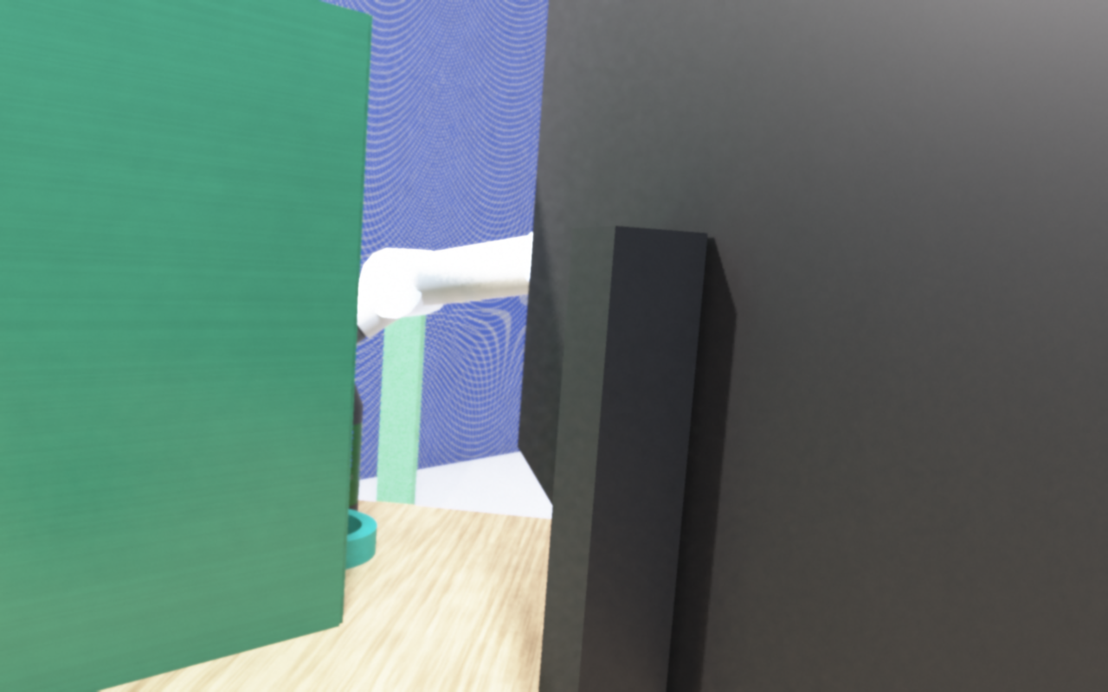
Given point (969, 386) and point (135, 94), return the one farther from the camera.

point (135, 94)

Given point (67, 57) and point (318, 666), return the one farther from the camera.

point (318, 666)

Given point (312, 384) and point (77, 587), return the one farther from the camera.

point (312, 384)

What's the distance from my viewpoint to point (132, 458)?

0.503 meters

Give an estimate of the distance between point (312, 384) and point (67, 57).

0.233 meters

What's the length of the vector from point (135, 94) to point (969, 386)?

0.479 meters

